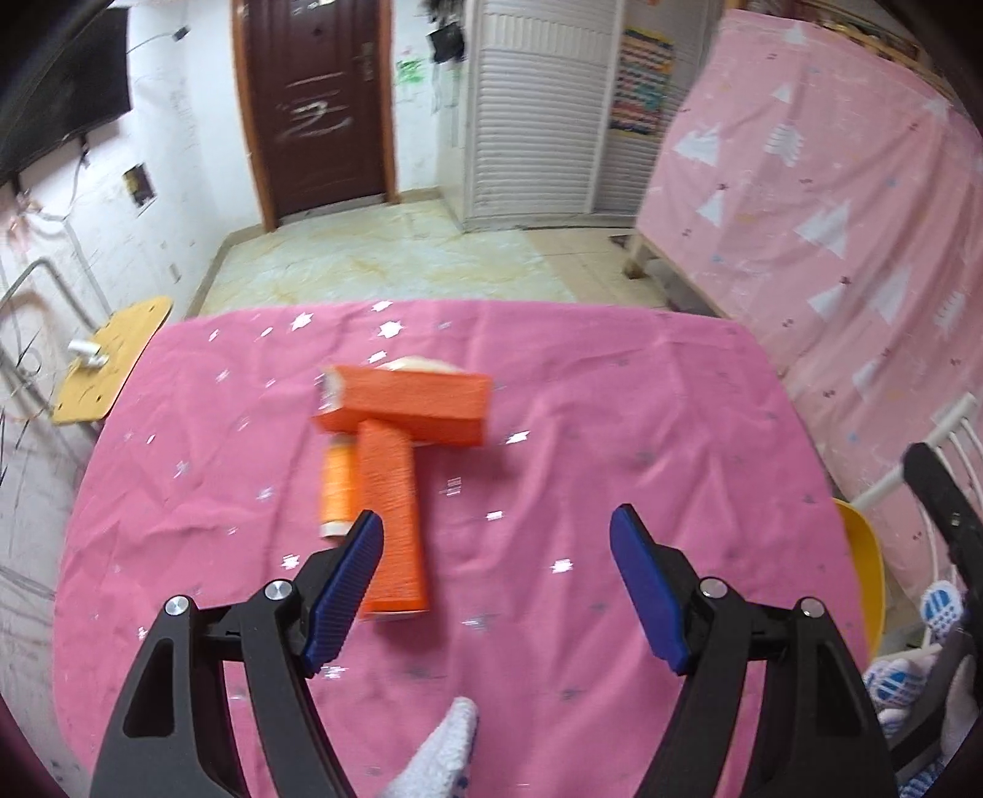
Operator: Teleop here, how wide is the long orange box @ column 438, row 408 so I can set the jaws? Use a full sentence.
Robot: A gripper closing on the long orange box @ column 438, row 408 needs an opening of about 29 mm.
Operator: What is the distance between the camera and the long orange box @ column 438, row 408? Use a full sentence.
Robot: The long orange box @ column 438, row 408 sits 179 mm from the camera.
